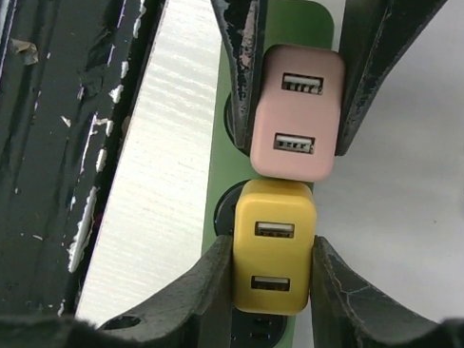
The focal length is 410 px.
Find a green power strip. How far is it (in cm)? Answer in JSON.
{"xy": [299, 19], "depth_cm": 16.3}
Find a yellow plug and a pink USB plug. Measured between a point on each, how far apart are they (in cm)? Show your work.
Yellow plug: pixel (276, 210), depth: about 12.7 cm
Pink USB plug: pixel (296, 129), depth: about 12.3 cm
Offset across the image: about 2.5 cm
Depth offset = 12.7 - 12.3 = 0.4 cm
Distance = sqrt(offset across the image^2 + depth offset^2) = sqrt(2.5^2 + 0.4^2) = 2.5 cm
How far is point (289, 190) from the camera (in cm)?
13.2
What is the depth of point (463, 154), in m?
0.20
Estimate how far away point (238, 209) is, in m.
0.13
